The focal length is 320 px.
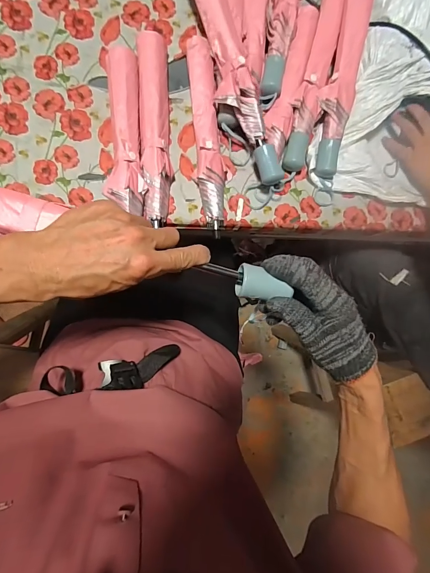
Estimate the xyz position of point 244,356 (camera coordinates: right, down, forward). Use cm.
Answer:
(11.9, 28.1, 128.6)

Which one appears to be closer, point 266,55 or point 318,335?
point 318,335

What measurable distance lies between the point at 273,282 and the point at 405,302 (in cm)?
49.1

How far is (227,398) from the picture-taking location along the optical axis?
1.578 ft

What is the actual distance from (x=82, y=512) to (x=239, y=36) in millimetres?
704

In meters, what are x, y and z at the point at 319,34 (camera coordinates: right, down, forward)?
(0.189, -0.455, 0.580)

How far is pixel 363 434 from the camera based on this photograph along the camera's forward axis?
34.6cm

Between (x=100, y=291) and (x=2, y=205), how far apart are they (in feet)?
0.381

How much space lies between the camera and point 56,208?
1.010 feet

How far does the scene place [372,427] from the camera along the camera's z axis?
338 millimetres

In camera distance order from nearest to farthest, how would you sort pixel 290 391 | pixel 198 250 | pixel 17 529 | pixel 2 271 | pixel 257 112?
pixel 17 529
pixel 2 271
pixel 198 250
pixel 257 112
pixel 290 391

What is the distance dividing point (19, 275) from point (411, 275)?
2.378 ft

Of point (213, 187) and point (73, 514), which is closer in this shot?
point (73, 514)

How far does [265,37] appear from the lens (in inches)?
22.41

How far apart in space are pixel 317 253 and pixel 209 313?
2.746 feet

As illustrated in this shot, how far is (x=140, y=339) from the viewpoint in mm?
451

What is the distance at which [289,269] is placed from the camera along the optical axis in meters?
0.321

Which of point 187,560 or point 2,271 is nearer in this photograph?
point 187,560

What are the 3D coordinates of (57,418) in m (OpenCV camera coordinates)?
(-0.154, 0.129, 0.315)

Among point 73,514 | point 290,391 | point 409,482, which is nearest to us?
point 73,514

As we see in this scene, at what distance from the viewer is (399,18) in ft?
1.831

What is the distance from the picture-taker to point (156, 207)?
1.744ft

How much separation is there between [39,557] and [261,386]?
118.2 cm
